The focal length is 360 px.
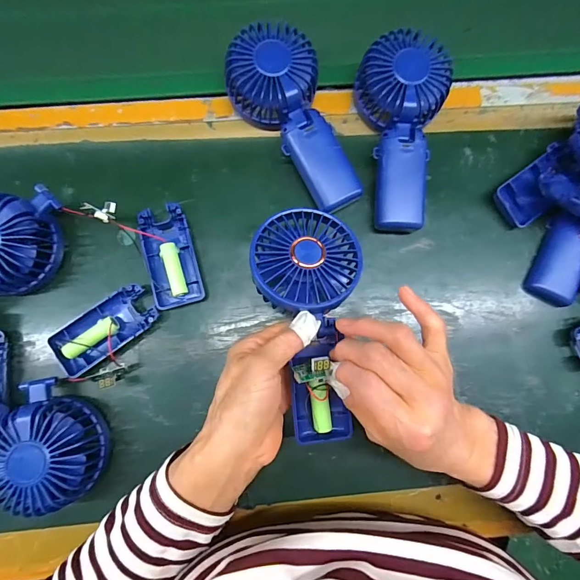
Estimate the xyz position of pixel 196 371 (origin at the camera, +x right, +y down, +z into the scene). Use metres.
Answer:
(-0.084, 0.073, 0.322)

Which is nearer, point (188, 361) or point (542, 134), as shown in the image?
point (188, 361)

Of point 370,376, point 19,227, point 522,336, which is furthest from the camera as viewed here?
point 522,336

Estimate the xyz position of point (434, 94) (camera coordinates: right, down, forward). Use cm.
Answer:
(12.9, -17.4, 31.9)

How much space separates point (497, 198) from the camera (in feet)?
1.12

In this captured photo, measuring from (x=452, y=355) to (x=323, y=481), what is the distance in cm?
16.4

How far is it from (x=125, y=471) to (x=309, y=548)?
18.3cm

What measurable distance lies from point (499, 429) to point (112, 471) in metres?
0.32

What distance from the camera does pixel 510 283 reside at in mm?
344

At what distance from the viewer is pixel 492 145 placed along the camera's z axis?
361mm

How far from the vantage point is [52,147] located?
34.7 centimetres

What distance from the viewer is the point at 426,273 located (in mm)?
343

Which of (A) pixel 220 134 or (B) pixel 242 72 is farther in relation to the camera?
(A) pixel 220 134

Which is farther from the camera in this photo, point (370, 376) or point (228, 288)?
point (228, 288)

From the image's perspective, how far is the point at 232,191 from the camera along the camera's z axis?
0.35m

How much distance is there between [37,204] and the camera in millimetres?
312

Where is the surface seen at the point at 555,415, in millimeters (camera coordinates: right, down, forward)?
(241, 114, 325)

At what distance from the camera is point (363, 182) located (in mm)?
356

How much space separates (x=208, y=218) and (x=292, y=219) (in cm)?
10.1

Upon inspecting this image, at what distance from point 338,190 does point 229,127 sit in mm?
129

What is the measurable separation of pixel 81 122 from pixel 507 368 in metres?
0.47

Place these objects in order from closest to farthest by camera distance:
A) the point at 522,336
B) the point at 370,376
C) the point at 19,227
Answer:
1. the point at 370,376
2. the point at 19,227
3. the point at 522,336

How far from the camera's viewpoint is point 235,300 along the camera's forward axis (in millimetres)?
334
